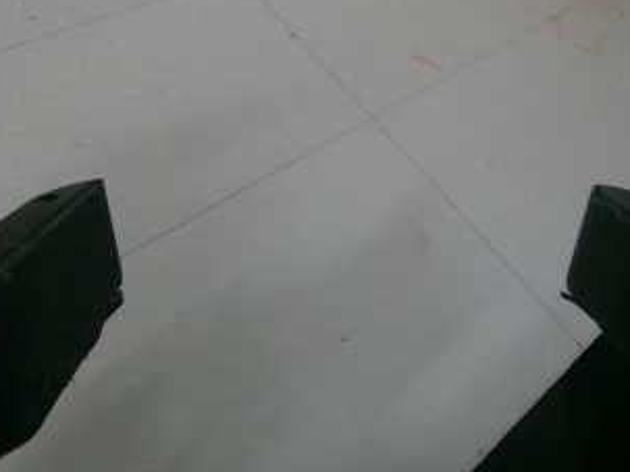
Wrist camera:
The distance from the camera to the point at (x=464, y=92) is 0.186 metres.
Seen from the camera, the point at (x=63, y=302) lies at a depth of 0.069 metres.
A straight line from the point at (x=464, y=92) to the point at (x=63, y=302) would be 0.169 metres long.
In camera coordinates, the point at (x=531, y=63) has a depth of 0.200 metres.
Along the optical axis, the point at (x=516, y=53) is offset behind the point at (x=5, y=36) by 0.039 metres.
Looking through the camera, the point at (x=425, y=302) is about 0.143 metres away.
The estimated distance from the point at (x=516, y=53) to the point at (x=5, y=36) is 0.206 metres.
